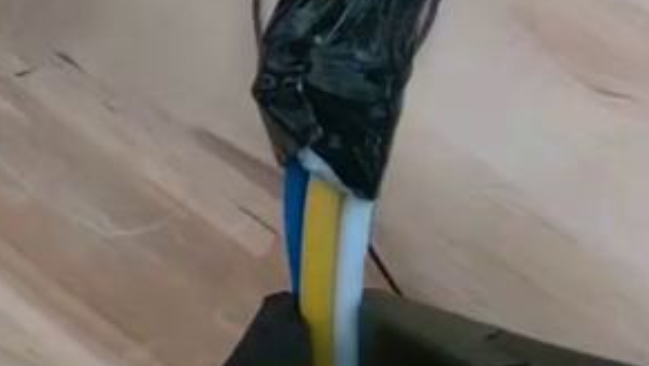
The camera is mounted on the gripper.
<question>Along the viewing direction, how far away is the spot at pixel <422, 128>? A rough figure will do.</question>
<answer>6 inches</answer>
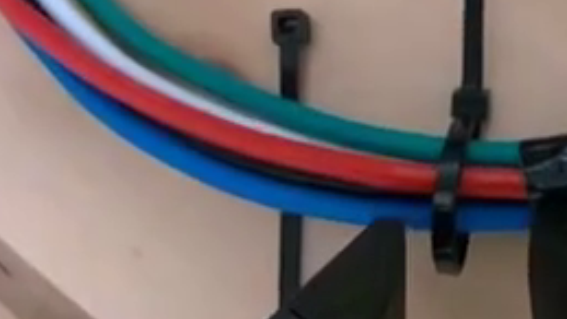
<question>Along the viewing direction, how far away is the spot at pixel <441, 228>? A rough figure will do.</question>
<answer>4 inches</answer>
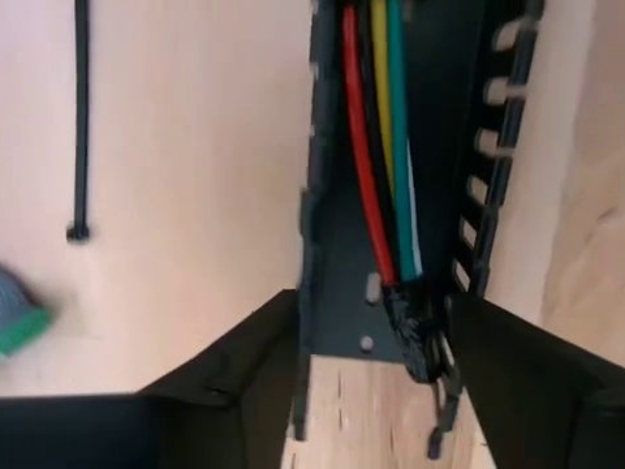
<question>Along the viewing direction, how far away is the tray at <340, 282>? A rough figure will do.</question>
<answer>6 inches</answer>
